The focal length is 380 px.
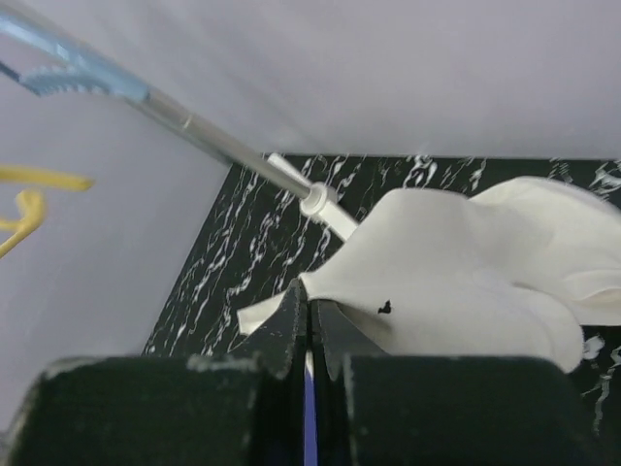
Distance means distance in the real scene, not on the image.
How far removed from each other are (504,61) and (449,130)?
130 millimetres

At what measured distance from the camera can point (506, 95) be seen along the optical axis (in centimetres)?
35.3

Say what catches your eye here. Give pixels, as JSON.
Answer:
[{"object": "t-shirt", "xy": [456, 272]}]

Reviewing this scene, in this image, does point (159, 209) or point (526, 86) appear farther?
point (159, 209)

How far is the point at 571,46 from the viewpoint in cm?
27.8

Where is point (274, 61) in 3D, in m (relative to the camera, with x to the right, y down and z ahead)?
(-0.049, -0.212, 0.457)

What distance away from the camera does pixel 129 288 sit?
31.82 inches

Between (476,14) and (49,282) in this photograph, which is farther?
(49,282)

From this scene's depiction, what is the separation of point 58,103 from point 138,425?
82.6 cm

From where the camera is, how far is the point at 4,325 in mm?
680

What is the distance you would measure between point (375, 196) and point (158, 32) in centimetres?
36.9

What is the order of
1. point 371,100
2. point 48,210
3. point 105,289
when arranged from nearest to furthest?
point 371,100
point 48,210
point 105,289

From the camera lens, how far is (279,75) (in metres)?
0.481

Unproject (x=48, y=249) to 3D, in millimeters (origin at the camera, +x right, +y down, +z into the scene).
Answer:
(-498, 24, 703)

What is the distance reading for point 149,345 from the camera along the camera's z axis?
0.815m

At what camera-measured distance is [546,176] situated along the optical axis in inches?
16.00

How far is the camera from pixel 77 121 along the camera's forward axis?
69.8 centimetres

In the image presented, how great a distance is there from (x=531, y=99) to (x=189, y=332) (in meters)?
0.665
